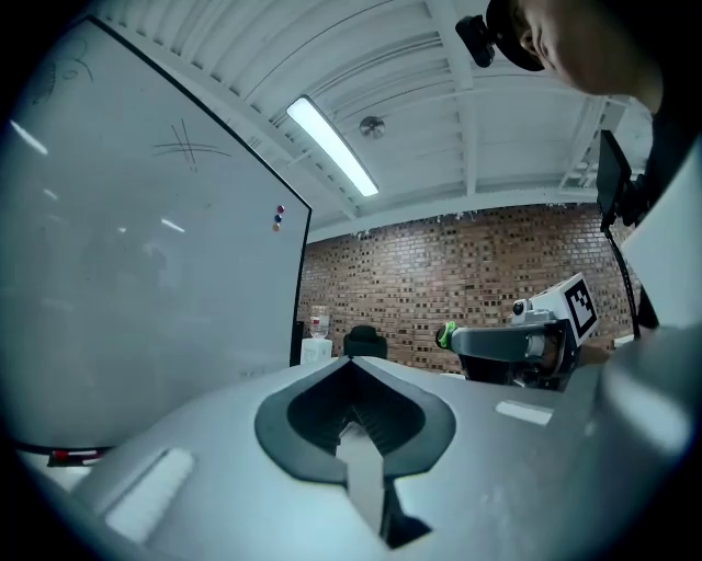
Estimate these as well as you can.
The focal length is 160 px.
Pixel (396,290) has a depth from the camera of 1988 millimeters.
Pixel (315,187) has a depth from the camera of 2192 millimeters.
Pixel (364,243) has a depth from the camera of 2384 millimeters.
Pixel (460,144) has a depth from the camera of 1279 millimeters.
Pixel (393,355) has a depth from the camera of 1807 millimeters.
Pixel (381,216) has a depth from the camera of 2359 millimeters.
